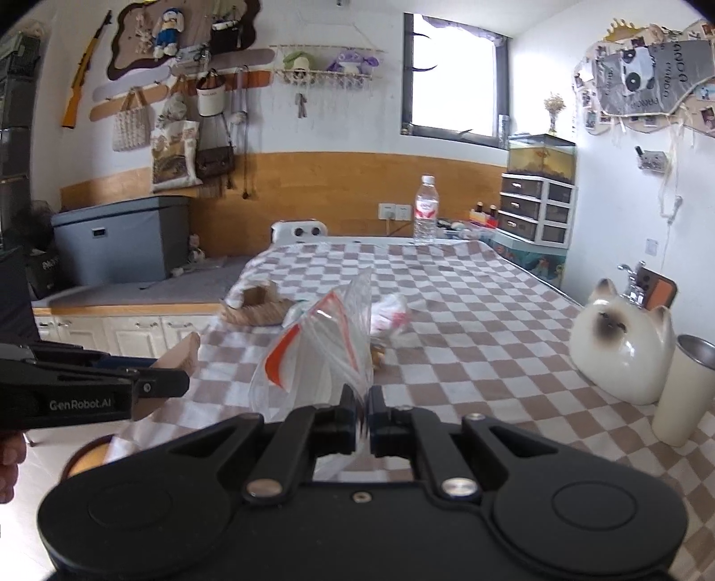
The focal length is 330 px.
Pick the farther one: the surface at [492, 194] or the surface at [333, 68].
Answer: the surface at [492, 194]
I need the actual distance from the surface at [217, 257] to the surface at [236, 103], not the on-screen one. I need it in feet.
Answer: 2.6 feet
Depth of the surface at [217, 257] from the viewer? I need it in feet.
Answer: 5.2 feet
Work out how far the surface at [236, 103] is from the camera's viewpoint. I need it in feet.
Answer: 4.4 feet
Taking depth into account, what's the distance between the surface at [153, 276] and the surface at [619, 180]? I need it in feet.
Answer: 6.4 feet
